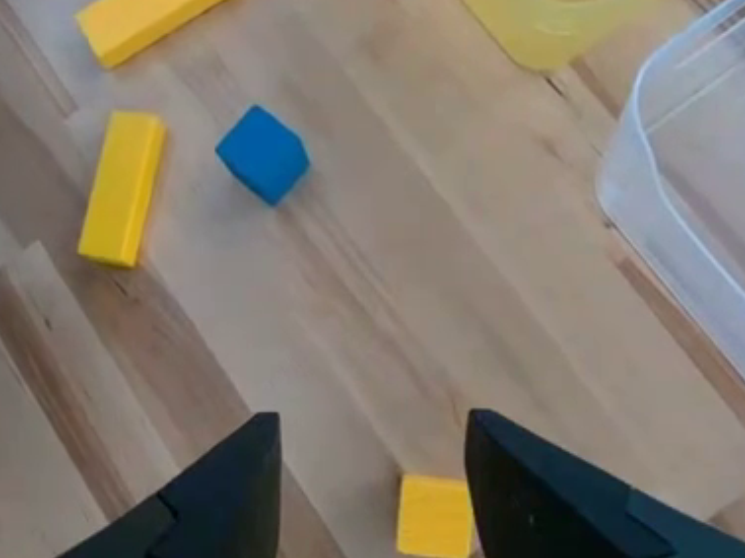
Specify the displacement of the fingertips to the blue block, resolved along the gripper's left-right, up-down and forward-back axes. -> Left by 39 millimetres, up by 26 millimetres, forward by 209 millimetres.
